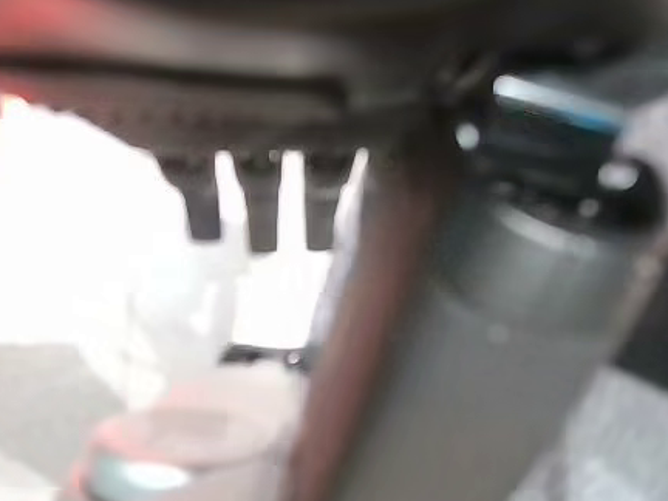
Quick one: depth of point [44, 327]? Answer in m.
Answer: 0.482 metres
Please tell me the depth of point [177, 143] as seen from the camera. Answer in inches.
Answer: 2.8 inches
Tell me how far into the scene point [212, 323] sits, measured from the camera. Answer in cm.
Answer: 50.8 centimetres
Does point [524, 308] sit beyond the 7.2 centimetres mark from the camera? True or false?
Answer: False
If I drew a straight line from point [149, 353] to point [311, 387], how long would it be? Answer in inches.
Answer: 18.1 inches
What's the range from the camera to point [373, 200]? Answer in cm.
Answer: 7.2 centimetres
